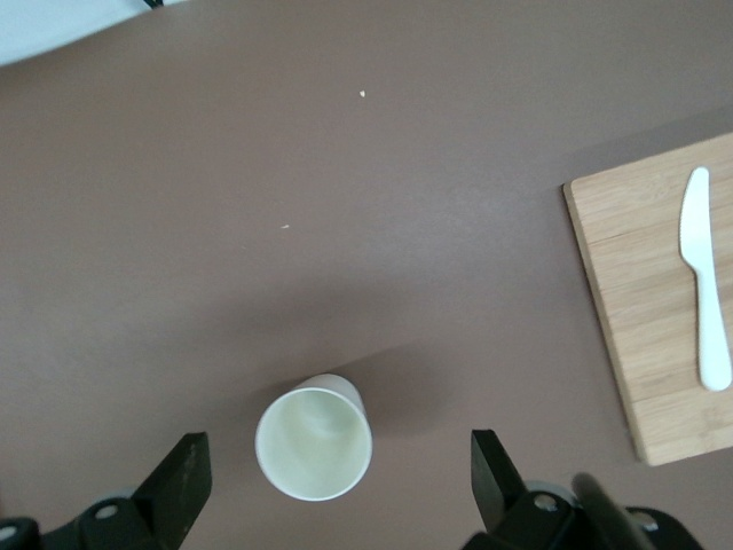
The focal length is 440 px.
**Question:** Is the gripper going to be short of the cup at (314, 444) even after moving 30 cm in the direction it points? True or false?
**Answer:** false

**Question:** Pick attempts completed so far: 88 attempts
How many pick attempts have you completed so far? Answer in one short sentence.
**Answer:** I have completed 88 pick attempts so far.

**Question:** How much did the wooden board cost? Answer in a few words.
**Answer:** Can't tell from the photo.

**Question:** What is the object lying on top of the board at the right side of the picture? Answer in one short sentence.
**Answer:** It is a white knife.

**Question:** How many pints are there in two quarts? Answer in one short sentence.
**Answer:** There are four pints in two quarts.

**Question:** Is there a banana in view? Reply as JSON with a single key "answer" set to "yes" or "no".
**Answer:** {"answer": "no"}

